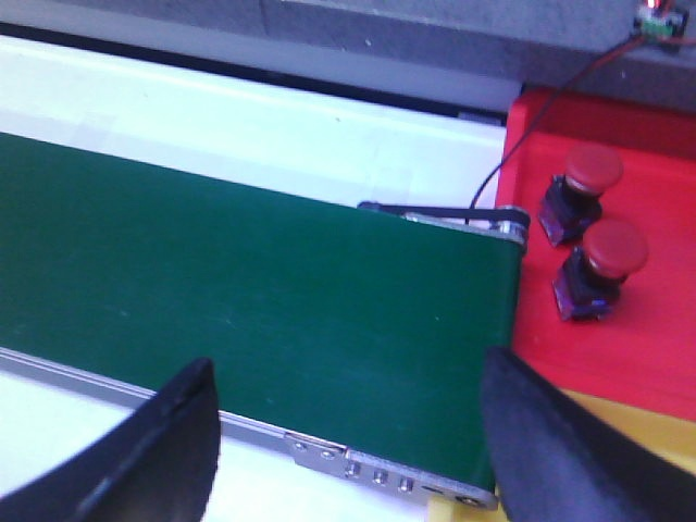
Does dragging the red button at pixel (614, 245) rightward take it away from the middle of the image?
yes

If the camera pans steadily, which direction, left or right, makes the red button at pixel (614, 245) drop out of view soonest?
left

